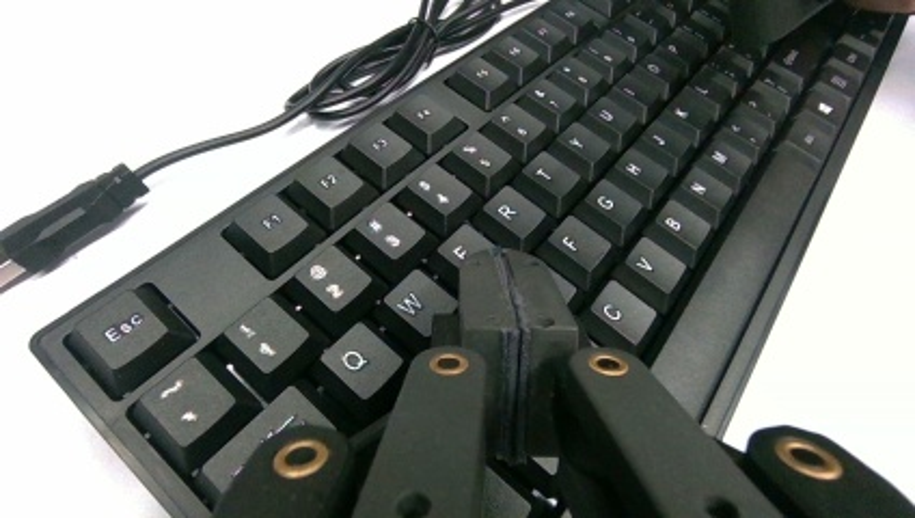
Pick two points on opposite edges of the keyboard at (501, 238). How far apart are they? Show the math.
Physical size ≈ 22.3 cm
Edge pixels: (78, 307), (828, 186)
Size in pixels = √((828 - 78)² + (307 - 186)²) = 760 px
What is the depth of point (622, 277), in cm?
12.4
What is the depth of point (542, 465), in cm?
8.4
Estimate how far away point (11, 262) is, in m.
0.117
